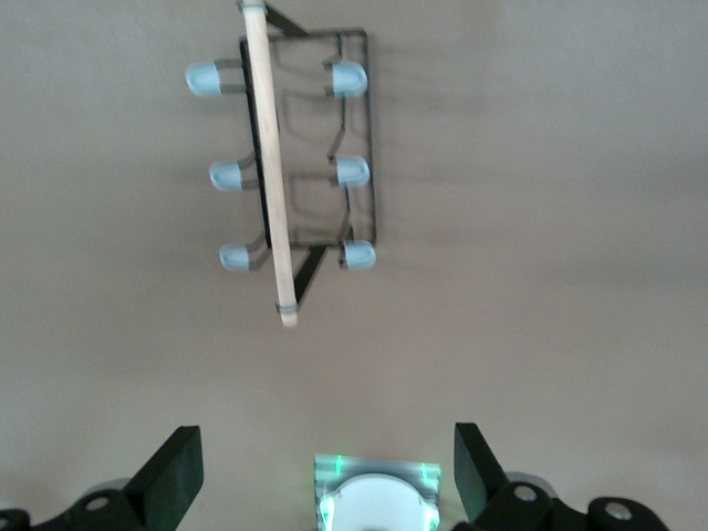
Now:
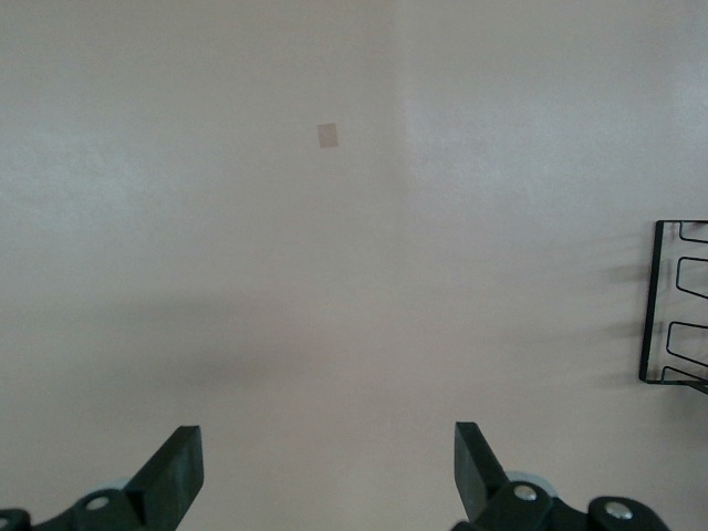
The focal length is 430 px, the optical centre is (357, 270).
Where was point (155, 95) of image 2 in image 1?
out of view
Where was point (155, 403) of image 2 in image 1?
[193, 283]
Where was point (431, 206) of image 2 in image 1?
[529, 66]
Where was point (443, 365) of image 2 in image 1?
[511, 267]
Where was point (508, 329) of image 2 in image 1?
[598, 231]
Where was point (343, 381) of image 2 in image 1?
[395, 275]
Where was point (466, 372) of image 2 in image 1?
[538, 276]
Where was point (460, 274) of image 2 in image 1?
[551, 160]
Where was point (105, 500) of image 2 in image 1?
on the gripper
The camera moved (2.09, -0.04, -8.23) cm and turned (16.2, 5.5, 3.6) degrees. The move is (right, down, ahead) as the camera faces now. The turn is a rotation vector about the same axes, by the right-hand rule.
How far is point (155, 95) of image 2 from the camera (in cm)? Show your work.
Same point in image 1: out of view, so can't triangulate
Estimated depth ≈ 53.6 cm
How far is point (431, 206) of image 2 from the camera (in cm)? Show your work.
Same point in image 1: (529, 66)
Lens distortion: small
Corrected for the turn = (529, 66) rotated by (-16.2, -5.5, -3.6) degrees = (462, 197)
Parallax in x = 462 − 431 = 31 px
Pixels from centre = 462 − 357 = 105 px
Depth = (focal length × move right − pixels from centre × move ahead) / parallax = (430 × 2.09 − 105 × (-8.23)) / 31 = (898.7 − (-864.15)) / 31 = 1762.85 / 31 = 56.9 cm
